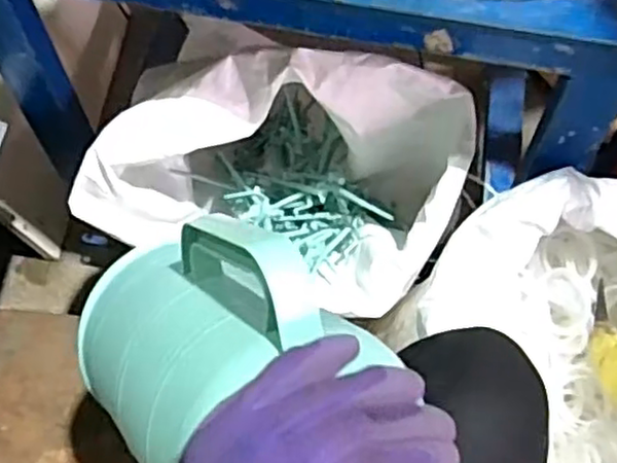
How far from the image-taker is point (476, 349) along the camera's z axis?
486 mm

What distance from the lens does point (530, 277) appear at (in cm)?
74.1

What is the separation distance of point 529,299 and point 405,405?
43.8 centimetres

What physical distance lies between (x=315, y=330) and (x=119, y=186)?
475 mm

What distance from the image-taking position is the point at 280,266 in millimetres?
372

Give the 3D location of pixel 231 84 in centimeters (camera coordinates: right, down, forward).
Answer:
(-7.9, -15.3, 73.9)

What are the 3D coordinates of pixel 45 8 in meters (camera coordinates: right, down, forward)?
(-0.448, -0.383, 1.226)

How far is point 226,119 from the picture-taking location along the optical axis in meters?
0.747

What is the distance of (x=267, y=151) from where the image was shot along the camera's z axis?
1118 mm

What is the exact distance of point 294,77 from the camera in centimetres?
71.6

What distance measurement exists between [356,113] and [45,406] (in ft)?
1.859

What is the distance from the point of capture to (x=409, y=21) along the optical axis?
57.9cm

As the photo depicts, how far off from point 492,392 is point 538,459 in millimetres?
64

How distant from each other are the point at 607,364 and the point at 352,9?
16.87 inches

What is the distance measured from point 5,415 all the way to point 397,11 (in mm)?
725

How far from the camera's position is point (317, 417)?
312 millimetres

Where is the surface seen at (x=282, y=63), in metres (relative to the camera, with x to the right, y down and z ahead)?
(-0.025, -0.170, 0.710)

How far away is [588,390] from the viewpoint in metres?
0.741
